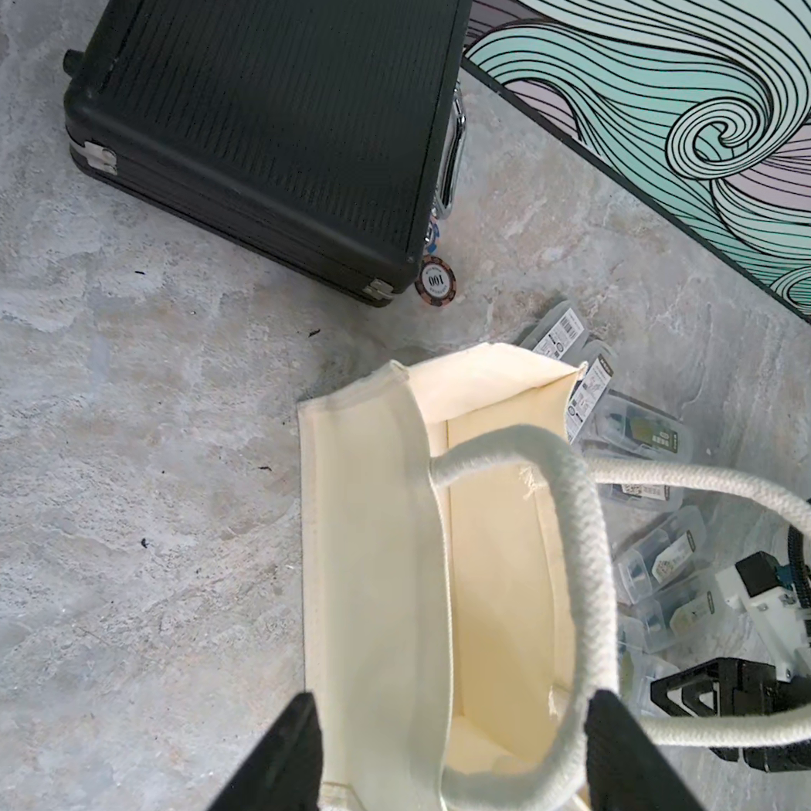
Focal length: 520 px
Which direction should a lid resting on the poker chip at [434, 282] be shifted in the image to cover the handle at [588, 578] instead, right or left?
=> Right.
Placing cropped thumbnails of the handle and the poker chip at [434, 282] side by side in their original left-to-right order, which would be at the right end, the poker chip at [434, 282] or the handle?
=> The handle.
With fake shallow focus locked on the nearest part of the scene, which of the handle or the poker chip at [434, 282] would look crisper?
=> The handle.
Someone ordered these by distance from the lens, farthest first: the poker chip at [434, 282], then the handle. Is that correct or wrong?
=> Correct.
